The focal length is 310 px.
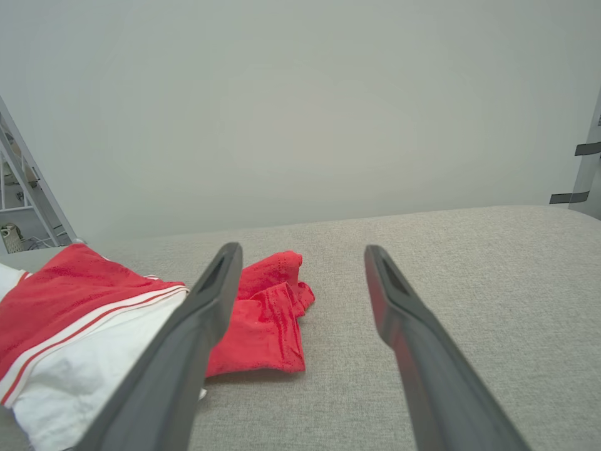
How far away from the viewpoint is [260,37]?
0.52 metres

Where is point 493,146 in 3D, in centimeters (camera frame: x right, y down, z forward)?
(34.3, -14.1, 54.9)

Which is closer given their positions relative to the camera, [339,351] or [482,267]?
[339,351]

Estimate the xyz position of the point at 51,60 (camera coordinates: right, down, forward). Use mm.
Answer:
(-508, -337, 591)

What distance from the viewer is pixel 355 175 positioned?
0.62 m

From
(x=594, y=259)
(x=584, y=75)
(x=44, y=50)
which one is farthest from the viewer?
(x=44, y=50)

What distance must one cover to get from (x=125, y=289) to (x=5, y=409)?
13.3 centimetres

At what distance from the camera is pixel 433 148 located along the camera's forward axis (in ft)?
1.86

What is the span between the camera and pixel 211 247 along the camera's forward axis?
1.418 ft

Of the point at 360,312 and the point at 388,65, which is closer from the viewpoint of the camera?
the point at 360,312

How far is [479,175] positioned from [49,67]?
885 mm

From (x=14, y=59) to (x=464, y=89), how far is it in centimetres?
89.0

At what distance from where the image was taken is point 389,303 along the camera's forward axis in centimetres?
8.2

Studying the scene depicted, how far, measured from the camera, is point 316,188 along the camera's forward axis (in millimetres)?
644

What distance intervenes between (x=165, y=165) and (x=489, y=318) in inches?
25.79

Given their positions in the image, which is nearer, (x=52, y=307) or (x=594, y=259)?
(x=52, y=307)

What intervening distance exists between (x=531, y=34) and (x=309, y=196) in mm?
449

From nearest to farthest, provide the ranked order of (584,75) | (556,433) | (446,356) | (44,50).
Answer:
1. (446,356)
2. (556,433)
3. (584,75)
4. (44,50)

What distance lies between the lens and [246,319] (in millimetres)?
243

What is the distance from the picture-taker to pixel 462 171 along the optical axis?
1.903ft

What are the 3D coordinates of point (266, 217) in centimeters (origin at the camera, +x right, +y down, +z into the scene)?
(-7.8, -1.8, 69.6)

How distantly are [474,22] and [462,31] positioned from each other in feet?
0.07

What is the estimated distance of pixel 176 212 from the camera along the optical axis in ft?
2.40
